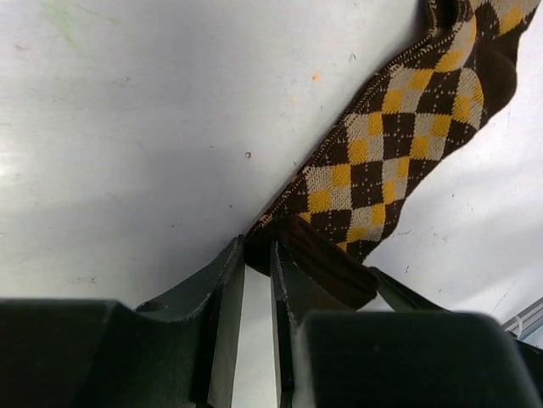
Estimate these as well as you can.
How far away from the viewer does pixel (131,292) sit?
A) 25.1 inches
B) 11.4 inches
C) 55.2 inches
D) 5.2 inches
D)
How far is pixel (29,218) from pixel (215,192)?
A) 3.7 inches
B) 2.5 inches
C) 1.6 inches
B)
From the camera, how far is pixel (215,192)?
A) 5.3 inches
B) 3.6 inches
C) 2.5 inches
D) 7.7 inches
A)
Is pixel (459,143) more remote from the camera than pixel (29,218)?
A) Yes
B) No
A)
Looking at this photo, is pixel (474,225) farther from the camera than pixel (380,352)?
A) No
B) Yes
B)
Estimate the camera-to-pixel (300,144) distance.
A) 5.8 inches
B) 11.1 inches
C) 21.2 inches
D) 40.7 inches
A)
